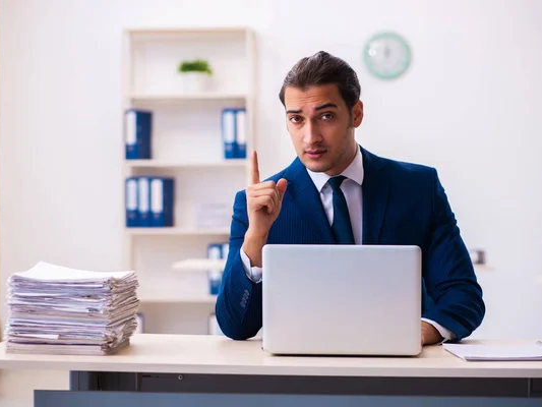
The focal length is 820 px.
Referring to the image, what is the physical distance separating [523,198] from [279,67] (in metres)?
1.80

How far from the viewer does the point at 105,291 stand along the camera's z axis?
73.7 inches

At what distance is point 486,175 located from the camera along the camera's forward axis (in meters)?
5.30

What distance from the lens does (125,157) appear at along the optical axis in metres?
5.24

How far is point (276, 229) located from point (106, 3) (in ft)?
11.8

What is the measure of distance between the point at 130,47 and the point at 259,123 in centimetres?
99

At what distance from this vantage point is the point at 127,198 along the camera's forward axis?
17.0 feet

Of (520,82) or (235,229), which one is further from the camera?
(520,82)

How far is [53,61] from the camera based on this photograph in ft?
18.0

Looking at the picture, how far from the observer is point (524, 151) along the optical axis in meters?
5.29

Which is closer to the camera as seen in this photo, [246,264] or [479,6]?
[246,264]

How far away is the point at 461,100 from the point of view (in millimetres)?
5312

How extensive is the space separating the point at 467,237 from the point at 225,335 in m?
3.46

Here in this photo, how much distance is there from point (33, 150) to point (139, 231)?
1.01m

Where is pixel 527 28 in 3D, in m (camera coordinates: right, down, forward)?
(1.66, -1.13, 5.27)

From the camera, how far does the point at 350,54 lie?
210 inches

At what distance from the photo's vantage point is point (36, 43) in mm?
5507

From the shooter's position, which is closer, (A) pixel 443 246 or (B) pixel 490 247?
(A) pixel 443 246

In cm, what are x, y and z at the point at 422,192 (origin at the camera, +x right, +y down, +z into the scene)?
(44, -3, 237)

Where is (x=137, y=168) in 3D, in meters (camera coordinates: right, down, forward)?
(-0.88, -0.23, 5.40)

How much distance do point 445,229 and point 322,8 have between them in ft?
10.8
